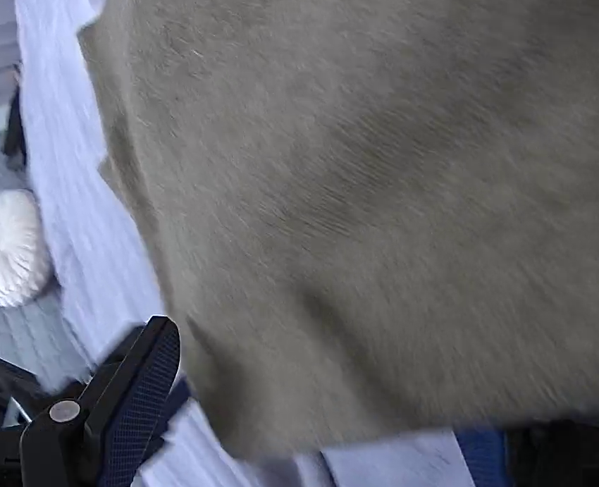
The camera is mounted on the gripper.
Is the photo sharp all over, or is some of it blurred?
Some of it is blurred, especially toward the edges and in the background.

What distance separates the point at x=77, y=366 from the camera?
roughly 46.9 inches

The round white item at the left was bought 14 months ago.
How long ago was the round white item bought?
14 months ago

Estimate the distance that separates the point located at x=453, y=48 and the point at x=35, y=207.
roughly 57.0 inches

Quick check: how far is the round white cushion located at x=5, y=246 from the point at x=400, y=82?
roughly 57.3 inches

The point at x=236, y=194 is how far from the camera?
roughly 5.1 inches

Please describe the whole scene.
A large, fuzzy, brownish-grey cloth fills most of the view and lies over pale lavender fabric. Black and blue gripper parts show along the bottom edge. At the far left there is a round, white, pleated cushion on a grey surface.

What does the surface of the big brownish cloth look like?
Soft and fuzzy, with fine fibres

